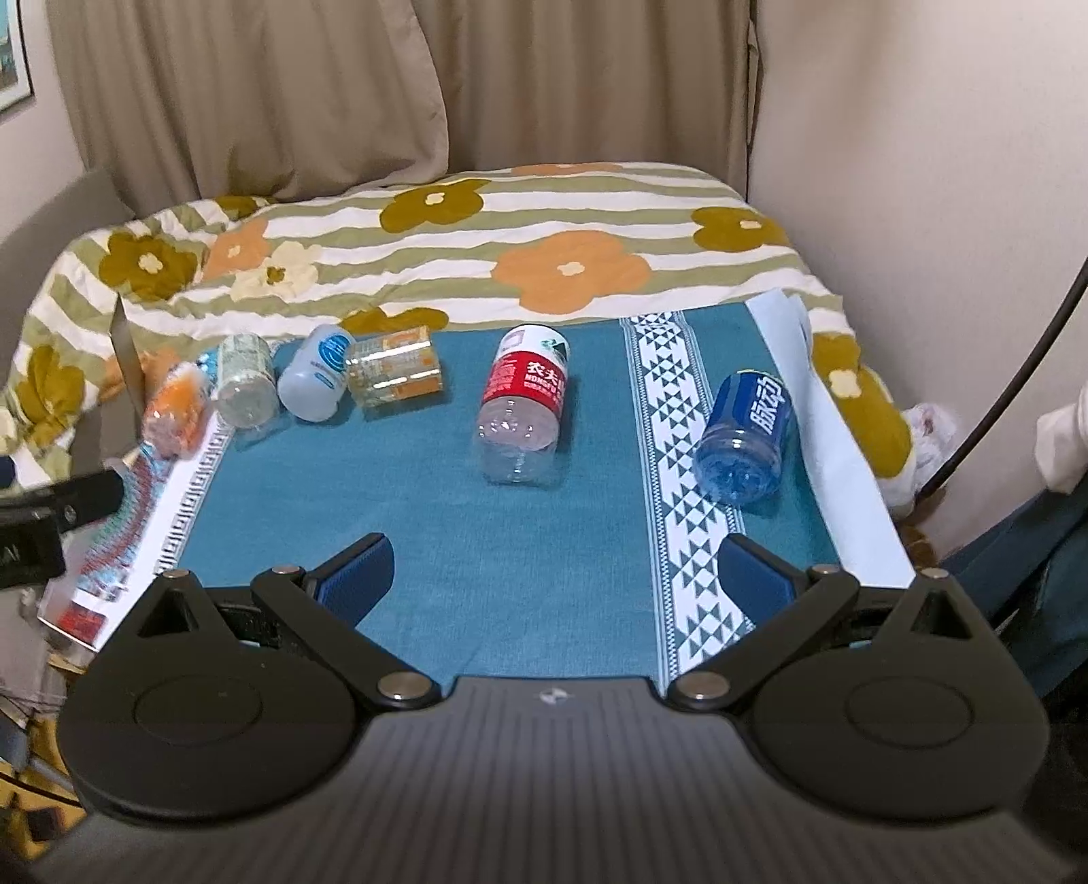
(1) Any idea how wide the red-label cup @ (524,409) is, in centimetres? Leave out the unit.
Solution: 6.0
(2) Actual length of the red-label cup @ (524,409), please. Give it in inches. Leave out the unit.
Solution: 5.2
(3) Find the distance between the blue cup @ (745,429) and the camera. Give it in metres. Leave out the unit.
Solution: 0.324
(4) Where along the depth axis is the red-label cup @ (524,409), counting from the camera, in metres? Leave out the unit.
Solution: 0.363
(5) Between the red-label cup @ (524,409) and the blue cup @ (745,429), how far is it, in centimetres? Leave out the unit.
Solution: 15.5
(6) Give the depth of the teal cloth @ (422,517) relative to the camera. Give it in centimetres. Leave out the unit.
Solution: 36.7
